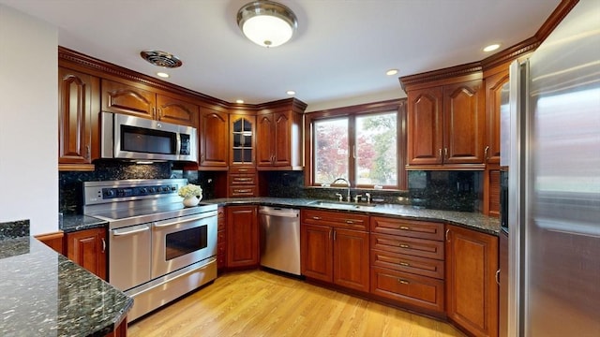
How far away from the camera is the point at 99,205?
228 cm

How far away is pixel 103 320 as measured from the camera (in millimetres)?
627

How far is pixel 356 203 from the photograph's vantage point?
9.67 ft

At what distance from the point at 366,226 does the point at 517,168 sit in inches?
59.7

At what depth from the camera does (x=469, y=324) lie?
5.96 ft

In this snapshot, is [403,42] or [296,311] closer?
[403,42]

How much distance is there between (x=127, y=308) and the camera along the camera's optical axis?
70 centimetres

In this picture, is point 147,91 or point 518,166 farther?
point 147,91

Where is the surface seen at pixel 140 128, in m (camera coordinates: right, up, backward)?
(-1.63, 0.41, -2.39)

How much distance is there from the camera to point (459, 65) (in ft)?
7.02

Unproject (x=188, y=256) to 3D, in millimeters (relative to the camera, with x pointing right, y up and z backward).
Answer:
(-1181, -942, -2490)

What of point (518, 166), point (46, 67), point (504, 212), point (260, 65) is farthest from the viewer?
point (260, 65)

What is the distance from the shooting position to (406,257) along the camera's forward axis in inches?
85.9

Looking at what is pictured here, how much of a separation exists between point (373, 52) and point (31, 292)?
232 cm

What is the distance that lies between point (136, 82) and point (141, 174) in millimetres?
1004

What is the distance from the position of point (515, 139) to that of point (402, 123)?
6.02 ft

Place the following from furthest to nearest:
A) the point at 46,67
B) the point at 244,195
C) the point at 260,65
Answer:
1. the point at 244,195
2. the point at 260,65
3. the point at 46,67

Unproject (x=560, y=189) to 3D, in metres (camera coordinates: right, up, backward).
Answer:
(0.84, -0.07, -0.76)

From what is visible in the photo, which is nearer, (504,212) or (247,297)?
(504,212)

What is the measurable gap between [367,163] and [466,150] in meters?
1.12

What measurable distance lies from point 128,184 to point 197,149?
82cm

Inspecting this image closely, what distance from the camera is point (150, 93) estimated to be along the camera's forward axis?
99.2 inches

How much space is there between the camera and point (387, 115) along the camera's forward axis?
296cm
